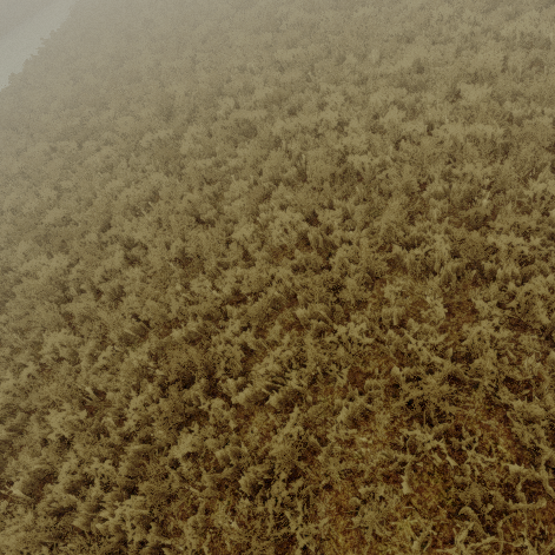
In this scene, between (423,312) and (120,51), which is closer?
(423,312)

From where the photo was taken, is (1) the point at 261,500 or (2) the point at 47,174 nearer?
(1) the point at 261,500

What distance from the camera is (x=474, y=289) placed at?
5396mm

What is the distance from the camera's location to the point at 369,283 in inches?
237

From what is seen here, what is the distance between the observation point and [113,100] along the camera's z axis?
1295cm

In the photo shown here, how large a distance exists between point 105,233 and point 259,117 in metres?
4.87

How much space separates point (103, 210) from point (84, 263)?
161 centimetres

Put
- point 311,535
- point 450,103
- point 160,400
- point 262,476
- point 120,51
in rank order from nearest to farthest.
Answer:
point 311,535, point 262,476, point 160,400, point 450,103, point 120,51

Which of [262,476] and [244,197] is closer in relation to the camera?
[262,476]

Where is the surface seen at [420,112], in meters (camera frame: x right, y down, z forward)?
(3.20, -3.71, 8.18)

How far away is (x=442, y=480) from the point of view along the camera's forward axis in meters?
4.27

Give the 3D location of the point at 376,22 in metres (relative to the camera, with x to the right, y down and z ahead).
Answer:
(2.85, -7.32, 10.30)

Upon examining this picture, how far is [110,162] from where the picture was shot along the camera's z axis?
35.8 ft

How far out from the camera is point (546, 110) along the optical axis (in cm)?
658

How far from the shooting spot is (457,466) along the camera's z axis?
4.29 meters

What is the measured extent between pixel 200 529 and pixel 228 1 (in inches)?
837

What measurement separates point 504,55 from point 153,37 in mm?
16434

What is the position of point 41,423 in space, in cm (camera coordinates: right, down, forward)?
(-359, 220, 596)

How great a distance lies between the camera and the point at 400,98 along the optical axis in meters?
8.21

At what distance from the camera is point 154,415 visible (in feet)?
18.0

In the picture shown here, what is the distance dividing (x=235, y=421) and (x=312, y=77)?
907 cm

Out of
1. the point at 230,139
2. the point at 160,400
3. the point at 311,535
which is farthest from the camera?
the point at 230,139

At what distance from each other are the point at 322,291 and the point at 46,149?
12016mm
